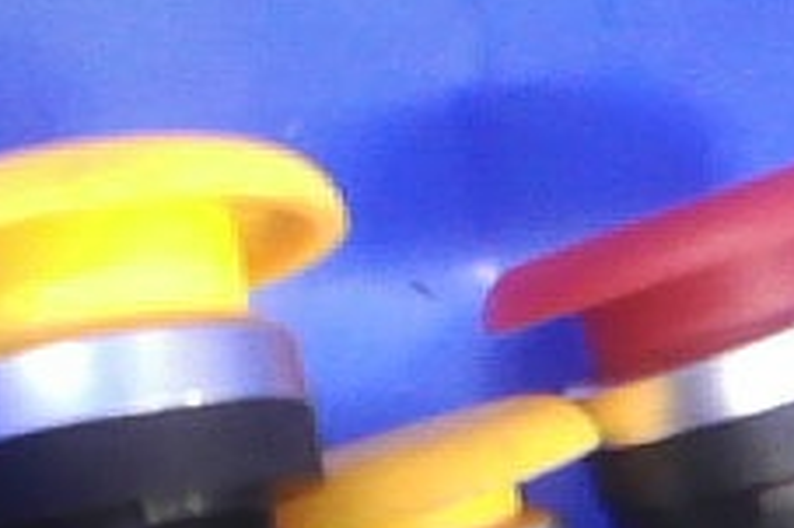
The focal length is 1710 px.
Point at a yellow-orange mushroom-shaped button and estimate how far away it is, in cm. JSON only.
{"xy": [1, 253], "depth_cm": 11.4}
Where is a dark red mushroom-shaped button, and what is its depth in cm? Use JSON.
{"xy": [746, 260], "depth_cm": 14.1}
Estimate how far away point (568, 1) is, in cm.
17.4
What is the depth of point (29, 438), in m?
0.114
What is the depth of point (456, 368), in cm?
17.1
